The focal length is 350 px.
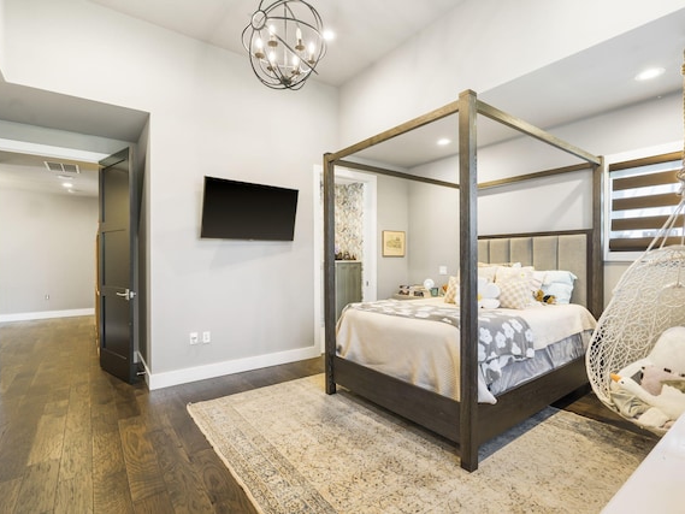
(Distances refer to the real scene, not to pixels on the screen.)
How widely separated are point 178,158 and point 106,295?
6.05 ft

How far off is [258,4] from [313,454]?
3.52 m

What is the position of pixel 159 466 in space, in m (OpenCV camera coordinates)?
(-1.08, 1.24, 2.12)

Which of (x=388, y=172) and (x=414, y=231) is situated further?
(x=414, y=231)

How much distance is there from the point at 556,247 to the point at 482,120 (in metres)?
1.50

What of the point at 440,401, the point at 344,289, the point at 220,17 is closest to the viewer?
the point at 440,401

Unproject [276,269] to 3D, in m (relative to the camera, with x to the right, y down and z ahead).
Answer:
(-0.75, 0.14, 4.08)

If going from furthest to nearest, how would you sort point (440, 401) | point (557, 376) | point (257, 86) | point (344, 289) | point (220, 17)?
point (344, 289), point (257, 86), point (220, 17), point (557, 376), point (440, 401)

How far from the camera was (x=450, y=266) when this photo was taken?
4750mm

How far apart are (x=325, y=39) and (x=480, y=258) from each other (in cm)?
295

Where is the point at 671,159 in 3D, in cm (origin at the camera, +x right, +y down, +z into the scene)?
(276, -82, 282)

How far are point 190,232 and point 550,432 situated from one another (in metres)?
3.50

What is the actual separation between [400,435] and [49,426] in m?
2.54

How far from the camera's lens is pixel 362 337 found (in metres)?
2.90

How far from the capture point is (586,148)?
11.0 feet

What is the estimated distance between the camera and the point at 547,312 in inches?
111

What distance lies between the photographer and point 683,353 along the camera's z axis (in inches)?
88.9

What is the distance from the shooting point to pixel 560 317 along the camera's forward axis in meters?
2.82

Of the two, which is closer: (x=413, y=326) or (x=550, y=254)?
(x=413, y=326)

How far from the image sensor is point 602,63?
7.86 ft

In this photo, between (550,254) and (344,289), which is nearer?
(550,254)

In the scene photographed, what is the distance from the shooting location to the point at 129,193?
11.7 ft

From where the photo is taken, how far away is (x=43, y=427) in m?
2.63
